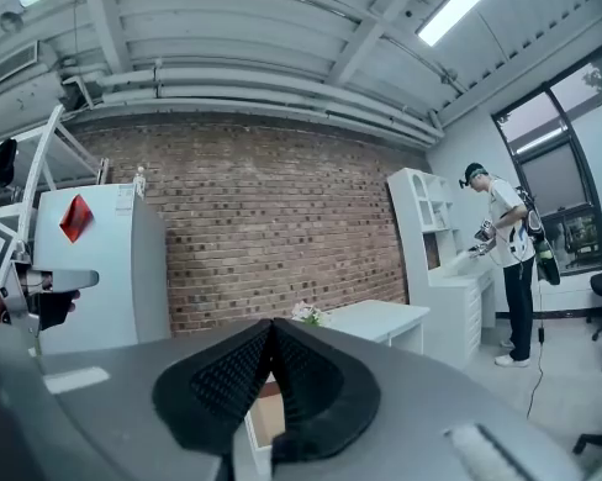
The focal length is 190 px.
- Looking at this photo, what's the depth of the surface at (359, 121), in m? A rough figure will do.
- 1.78 m
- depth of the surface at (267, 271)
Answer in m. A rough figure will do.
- 1.30 m
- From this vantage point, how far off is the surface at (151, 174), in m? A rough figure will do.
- 1.06 m
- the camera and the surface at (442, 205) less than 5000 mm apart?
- Yep
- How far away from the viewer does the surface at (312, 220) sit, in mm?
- 1515 mm
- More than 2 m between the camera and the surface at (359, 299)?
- Nope
